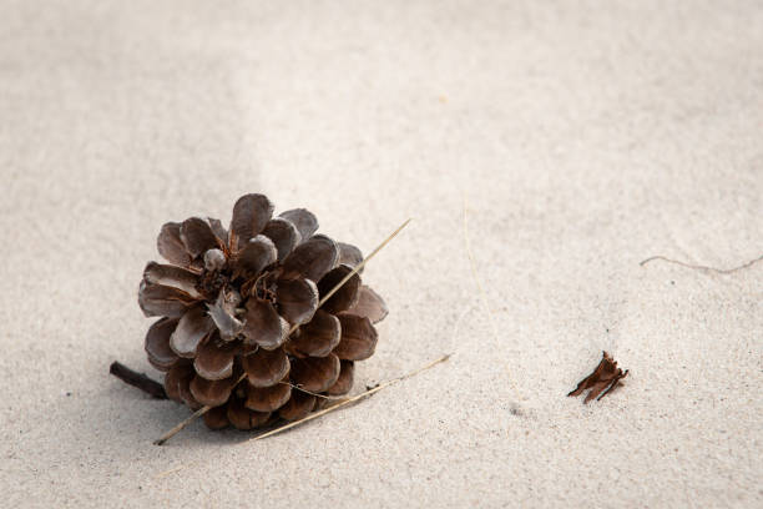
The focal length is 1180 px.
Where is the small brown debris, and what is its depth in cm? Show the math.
Pixel: (601, 379)
Edges: (567, 394), (616, 366)
Apparent span = √((616 - 567)² + (394 - 366)²) = 56 px
Actual span ≈ 1.5 cm
Depth = focal length × actual span / apparent span = 1180 × 1.5 / 56 = 31.6 cm
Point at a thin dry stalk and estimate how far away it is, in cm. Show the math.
Pixel: (291, 331)
Edges: (156, 443), (408, 221)
Apparent span = √((408 - 156)² + (443 - 221)²) = 336 px
Actual span ≈ 8.9 cm
Depth = focal length × actual span / apparent span = 1180 × 8.9 / 336 = 31.3 cm
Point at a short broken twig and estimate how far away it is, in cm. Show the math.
Pixel: (137, 381)
Edges: (111, 366), (166, 396)
Apparent span = √((166 - 111)² + (396 - 366)²) = 63 px
Actual span ≈ 1.8 cm
Depth = focal length × actual span / apparent span = 1180 × 1.8 / 63 = 33.7 cm
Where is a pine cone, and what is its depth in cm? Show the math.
Pixel: (256, 315)
Edges: (139, 292), (375, 337)
Apparent span = √((375 - 139)² + (337 - 292)²) = 240 px
Actual span ≈ 6.4 cm
Depth = focal length × actual span / apparent span = 1180 × 6.4 / 240 = 31.5 cm
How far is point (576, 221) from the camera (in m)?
0.39
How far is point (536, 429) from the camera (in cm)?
29.9
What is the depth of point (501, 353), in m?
0.33
